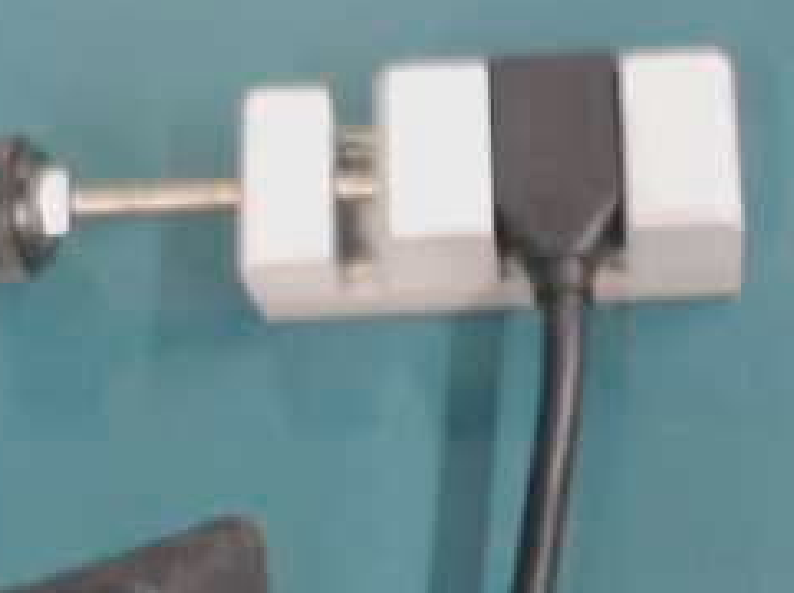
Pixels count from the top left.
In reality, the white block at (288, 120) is 1.2 cm wide.
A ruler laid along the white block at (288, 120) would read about 3.1 cm.
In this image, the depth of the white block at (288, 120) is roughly 27.8 cm.
